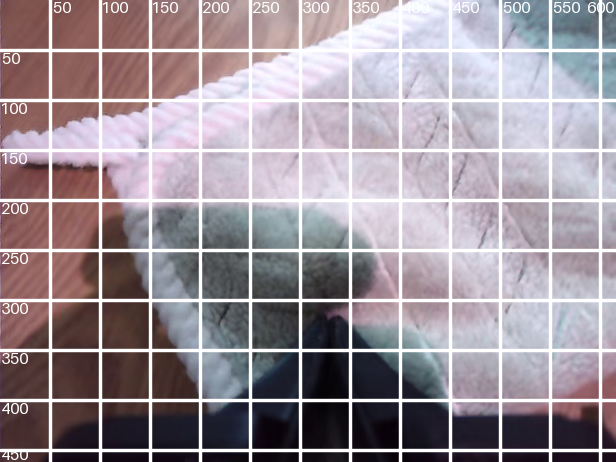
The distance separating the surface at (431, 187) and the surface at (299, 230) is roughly 4.5 cm.
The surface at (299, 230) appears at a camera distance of 13.9 cm.
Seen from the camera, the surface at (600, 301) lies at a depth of 12.6 cm.
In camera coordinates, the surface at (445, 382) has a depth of 12.4 cm.
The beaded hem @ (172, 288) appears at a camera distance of 13.7 cm.
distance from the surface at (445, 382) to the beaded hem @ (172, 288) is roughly 8.6 cm
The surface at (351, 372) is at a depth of 9.5 cm.
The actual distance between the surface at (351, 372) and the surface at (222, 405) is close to 4.8 cm.
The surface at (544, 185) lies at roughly 13.7 cm from the camera.
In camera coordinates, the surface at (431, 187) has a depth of 14.2 cm.
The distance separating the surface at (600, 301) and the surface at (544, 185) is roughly 3.8 cm.
